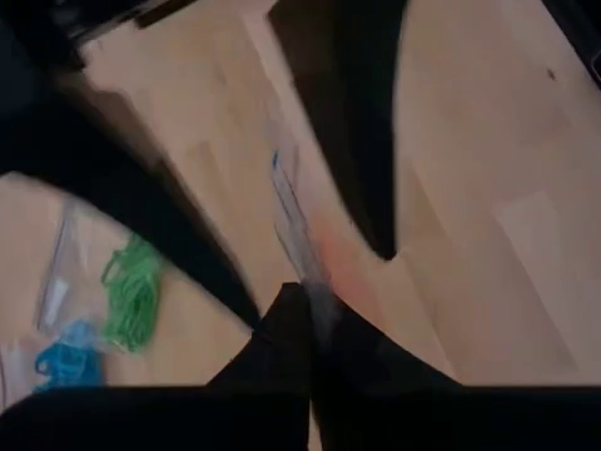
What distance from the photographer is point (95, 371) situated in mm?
405

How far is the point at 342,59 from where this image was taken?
0.085 metres

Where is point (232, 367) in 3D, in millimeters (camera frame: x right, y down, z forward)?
(-11, 22, 62)

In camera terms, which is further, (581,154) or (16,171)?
(581,154)

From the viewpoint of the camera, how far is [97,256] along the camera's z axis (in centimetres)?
43.4

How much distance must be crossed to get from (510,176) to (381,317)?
0.538ft

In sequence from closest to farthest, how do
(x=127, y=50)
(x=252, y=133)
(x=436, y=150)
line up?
(x=436, y=150), (x=252, y=133), (x=127, y=50)

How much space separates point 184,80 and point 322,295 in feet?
1.353

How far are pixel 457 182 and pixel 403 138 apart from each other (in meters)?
0.062

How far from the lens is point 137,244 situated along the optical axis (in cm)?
41.4

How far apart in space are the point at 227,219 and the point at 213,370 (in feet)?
0.484

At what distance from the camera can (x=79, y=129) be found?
0.235 feet

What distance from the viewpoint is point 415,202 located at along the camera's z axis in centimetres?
37.0

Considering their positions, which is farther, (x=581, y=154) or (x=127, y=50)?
(x=127, y=50)

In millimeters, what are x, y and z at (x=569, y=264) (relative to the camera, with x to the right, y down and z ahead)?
(215, 32, 337)

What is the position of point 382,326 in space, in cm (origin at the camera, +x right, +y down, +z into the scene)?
(7.1, 8.9, 36.0)

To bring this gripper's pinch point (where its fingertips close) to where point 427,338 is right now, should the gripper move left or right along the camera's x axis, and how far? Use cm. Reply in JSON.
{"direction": "right", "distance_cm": 10.5}

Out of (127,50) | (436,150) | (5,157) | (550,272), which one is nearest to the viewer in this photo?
(5,157)

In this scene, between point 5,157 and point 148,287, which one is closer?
point 5,157

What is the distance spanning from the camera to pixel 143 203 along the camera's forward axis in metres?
0.084

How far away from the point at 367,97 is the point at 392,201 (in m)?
0.028

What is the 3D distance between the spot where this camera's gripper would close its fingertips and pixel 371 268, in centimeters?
26.7

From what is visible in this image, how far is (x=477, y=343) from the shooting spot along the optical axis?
342 mm

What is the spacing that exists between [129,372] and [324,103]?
0.398 meters

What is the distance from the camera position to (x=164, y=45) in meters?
0.457

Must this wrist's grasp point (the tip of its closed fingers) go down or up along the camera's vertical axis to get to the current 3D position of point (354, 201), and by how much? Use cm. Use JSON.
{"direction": "up", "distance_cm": 2.6}

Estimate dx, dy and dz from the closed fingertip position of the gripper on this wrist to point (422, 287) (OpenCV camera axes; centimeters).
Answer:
(10.2, 3.4, 24.8)
